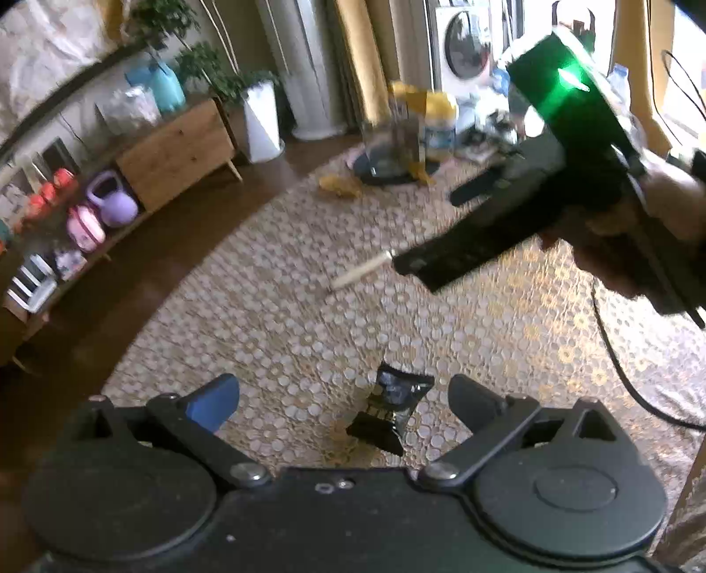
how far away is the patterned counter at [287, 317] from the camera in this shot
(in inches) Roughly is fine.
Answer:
Roughly 14 in from the viewpoint.
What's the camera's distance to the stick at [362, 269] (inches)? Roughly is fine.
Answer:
Approximately 15 in.
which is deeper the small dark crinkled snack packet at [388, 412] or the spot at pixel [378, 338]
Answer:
The spot at pixel [378, 338] is the farther one.
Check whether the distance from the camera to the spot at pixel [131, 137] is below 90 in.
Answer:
yes
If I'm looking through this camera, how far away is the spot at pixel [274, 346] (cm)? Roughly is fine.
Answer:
Its depth is about 34 cm.
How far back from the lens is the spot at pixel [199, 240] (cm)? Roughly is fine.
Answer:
Maybe 130 cm.
